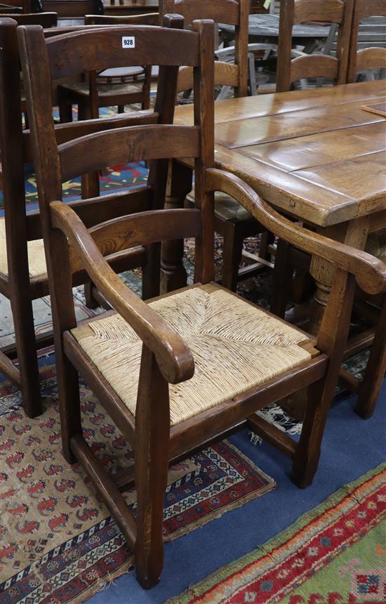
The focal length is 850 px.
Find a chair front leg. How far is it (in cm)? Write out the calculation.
Pixel: (151, 469)
Endpoints: (149, 587), (151, 353)
Apparent size = sqrt((151 - 149)**2 + (587 - 353)**2) = 234 px
Physical size ~ 44.9 cm
Distance = focal length * physical size / apparent size = 850 * 44.9 / 234 = 163.1 cm
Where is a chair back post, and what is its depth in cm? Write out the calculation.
Pixel: (45, 171)
Endpoints: (31, 25), (57, 351)
Apparent size = sqrt((57 - 31)**2 + (351 - 25)**2) = 327 px
Physical size ~ 65.3 cm
Distance = focal length * physical size / apparent size = 850 * 65.3 / 327 = 169.7 cm
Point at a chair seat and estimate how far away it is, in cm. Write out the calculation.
Pixel: (212, 345)
Endpoints: (85, 353), (307, 340)
Apparent size = sqrt((307 - 85)**2 + (353 - 340)**2) = 222 px
Physical size ~ 47.6 cm
Distance = focal length * physical size / apparent size = 850 * 47.6 / 222 = 182.3 cm
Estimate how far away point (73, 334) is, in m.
1.845
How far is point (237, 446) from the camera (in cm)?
216.6
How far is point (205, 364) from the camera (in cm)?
176.8
